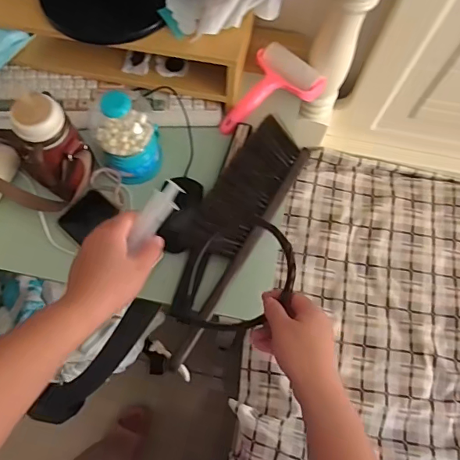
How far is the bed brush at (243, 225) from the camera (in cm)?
58.6
